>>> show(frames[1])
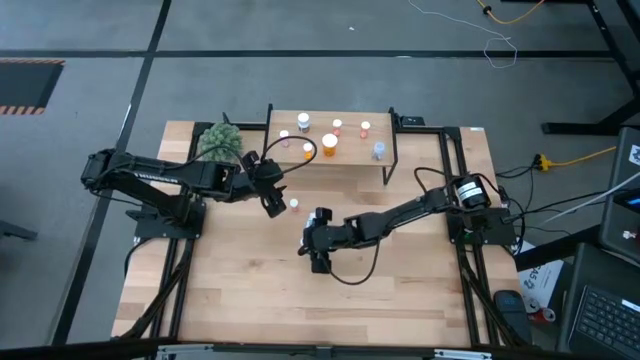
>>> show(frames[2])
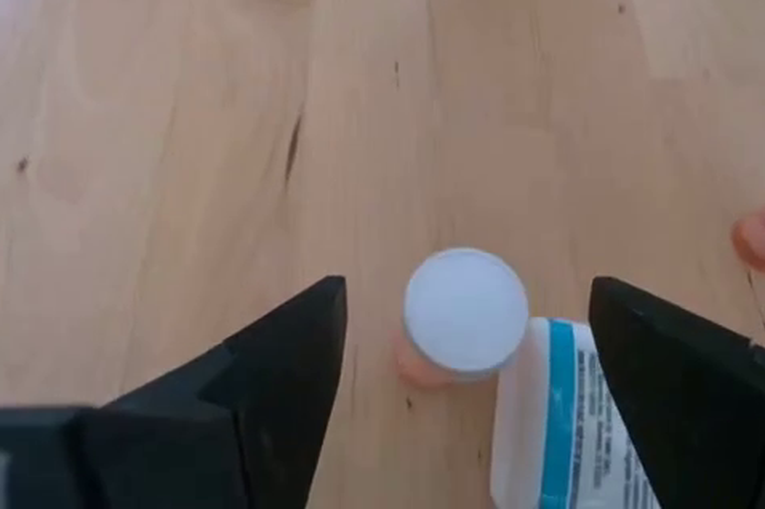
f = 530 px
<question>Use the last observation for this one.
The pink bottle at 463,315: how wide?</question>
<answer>1.0 in.</answer>
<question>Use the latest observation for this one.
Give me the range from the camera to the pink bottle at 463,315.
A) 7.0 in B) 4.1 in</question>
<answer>B</answer>
